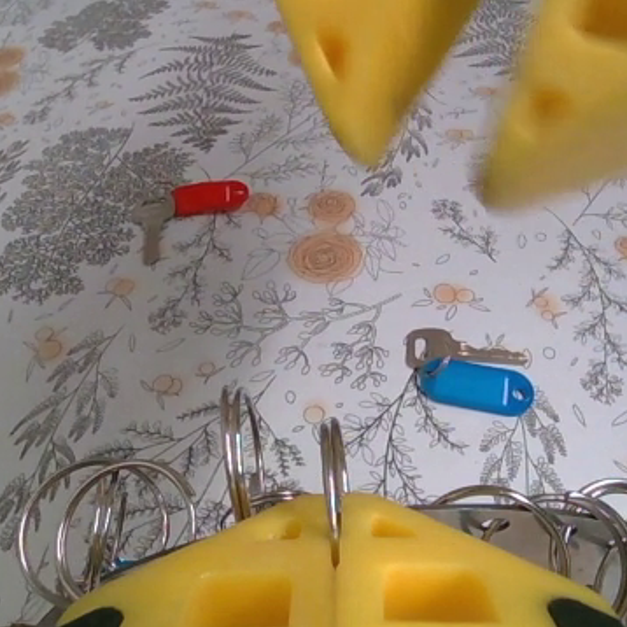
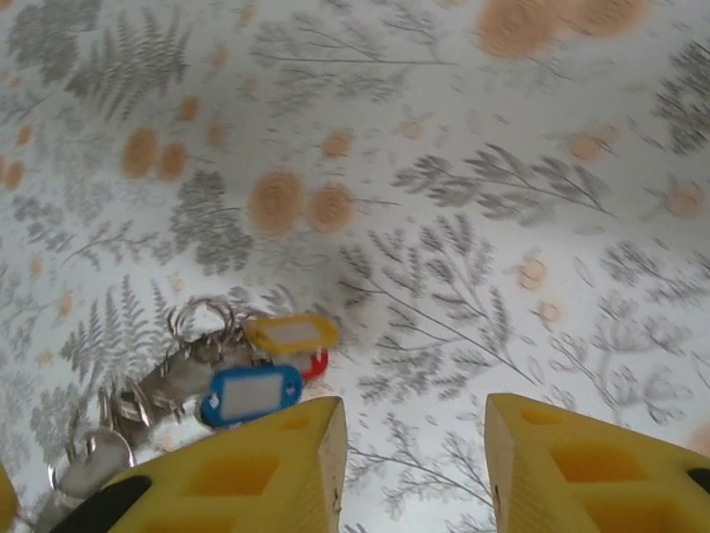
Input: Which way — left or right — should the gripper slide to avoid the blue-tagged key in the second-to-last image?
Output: left
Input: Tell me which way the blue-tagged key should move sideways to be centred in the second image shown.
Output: right
